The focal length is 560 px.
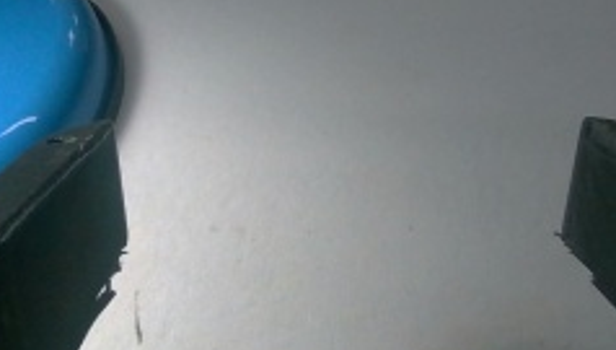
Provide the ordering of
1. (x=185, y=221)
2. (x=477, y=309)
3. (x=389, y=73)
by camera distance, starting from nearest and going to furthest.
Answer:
(x=477, y=309)
(x=185, y=221)
(x=389, y=73)

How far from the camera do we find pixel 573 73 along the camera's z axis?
7.12 inches

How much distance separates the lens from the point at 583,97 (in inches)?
6.90

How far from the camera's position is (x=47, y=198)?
0.241 feet

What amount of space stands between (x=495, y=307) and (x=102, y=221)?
0.329 feet

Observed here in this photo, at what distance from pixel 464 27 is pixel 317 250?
9.9 centimetres

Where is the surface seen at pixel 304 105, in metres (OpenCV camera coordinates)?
(-0.001, -0.023, 0.186)

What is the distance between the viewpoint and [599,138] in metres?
0.087

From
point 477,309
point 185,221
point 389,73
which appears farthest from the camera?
point 389,73

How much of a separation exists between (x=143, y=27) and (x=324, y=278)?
127 mm

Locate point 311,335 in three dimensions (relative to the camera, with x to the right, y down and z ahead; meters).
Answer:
(0.001, 0.041, 0.144)

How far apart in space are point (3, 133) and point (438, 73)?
136 millimetres

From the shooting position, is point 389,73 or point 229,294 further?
point 389,73

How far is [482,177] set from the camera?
164mm

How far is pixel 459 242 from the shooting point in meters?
0.154

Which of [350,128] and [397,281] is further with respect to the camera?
[350,128]

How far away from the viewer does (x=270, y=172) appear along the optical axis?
0.568 feet

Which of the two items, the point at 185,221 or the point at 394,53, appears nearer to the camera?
the point at 185,221

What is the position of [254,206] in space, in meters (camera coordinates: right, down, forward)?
(-0.016, 0.009, 0.167)

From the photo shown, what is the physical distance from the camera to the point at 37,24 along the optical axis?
0.615ft

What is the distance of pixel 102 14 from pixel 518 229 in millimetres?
169

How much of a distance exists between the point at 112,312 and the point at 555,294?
0.381ft

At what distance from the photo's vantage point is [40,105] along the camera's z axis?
0.169m
